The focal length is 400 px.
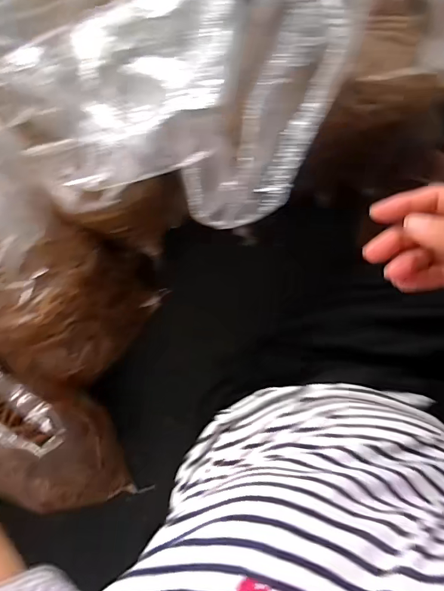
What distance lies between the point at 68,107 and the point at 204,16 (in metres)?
0.171

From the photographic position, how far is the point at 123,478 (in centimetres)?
80.5

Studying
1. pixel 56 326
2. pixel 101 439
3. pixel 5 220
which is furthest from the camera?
pixel 101 439

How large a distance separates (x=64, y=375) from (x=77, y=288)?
0.735 feet

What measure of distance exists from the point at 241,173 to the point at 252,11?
18.2 cm

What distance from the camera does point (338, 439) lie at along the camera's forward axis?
31.2 cm

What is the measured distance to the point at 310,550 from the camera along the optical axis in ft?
0.732

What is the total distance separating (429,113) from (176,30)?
1.291ft

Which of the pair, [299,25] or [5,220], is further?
[5,220]

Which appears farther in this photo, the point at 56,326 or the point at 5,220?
the point at 56,326

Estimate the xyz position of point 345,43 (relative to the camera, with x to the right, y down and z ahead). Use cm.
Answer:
(11.5, -23.7, 36.6)

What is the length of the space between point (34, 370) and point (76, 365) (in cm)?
8.4

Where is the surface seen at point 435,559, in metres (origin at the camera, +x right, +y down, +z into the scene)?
(0.103, 0.128, 0.219)

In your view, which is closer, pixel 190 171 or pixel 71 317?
pixel 190 171

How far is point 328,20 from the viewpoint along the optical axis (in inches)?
14.97

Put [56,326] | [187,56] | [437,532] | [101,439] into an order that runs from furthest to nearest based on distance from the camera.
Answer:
1. [101,439]
2. [56,326]
3. [187,56]
4. [437,532]

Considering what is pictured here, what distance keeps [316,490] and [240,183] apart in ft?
0.791

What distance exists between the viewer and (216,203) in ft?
1.217

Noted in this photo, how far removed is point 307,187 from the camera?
615mm

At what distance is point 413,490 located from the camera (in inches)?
10.67

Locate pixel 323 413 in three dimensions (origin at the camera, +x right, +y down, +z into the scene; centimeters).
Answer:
(8.0, 9.3, 34.4)

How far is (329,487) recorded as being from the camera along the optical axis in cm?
25.6

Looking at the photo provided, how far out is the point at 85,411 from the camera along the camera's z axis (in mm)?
698
